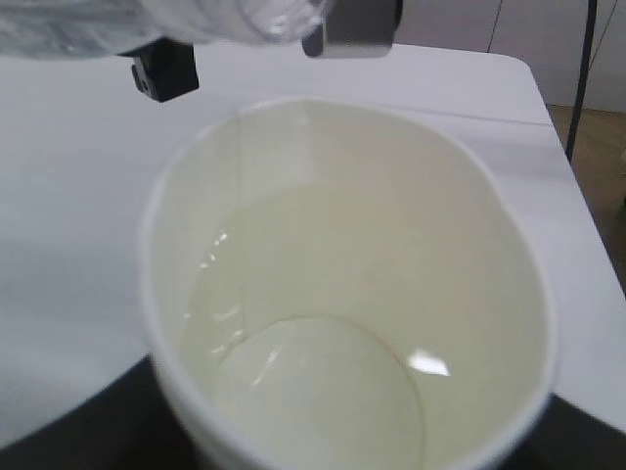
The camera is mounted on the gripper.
Query: Okay, how far behind the spot at pixel (151, 452) does the spot at pixel (152, 146) sit?
Result: approx. 26.5 cm
Query: Less than 10 cm from the camera: is that where the spot at pixel (559, 287) is? Reply YES or NO.
Result: NO
Query: closest to cam between the spot at pixel (594, 365) and the spot at pixel (545, 256)?
Result: the spot at pixel (594, 365)
Query: what depth is the spot at pixel (485, 29) at
Result: approx. 175.9 cm
Query: How far away does the spot at pixel (470, 44) sit from the point where this was shot?
Result: approx. 180.1 cm
